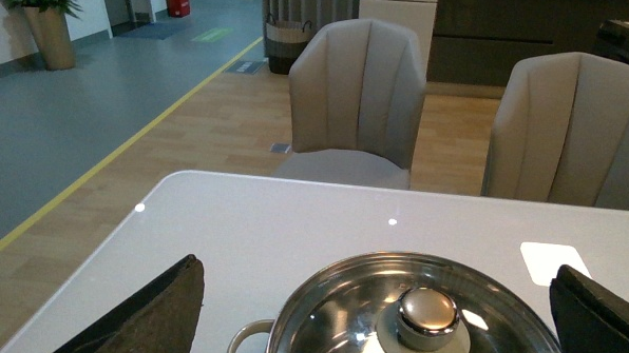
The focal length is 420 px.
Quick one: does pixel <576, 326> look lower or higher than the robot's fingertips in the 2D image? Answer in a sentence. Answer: Pixel <576, 326> is lower in the 2D image.
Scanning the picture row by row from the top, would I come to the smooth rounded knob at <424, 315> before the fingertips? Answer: No.
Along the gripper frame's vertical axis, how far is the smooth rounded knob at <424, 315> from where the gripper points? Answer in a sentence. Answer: In the gripper's frame, the vertical correction needed to align with the smooth rounded knob at <424, 315> is 15.8 cm down.
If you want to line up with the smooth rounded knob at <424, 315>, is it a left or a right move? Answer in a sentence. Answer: To grasp the smooth rounded knob at <424, 315>, the jaws have to slide right.
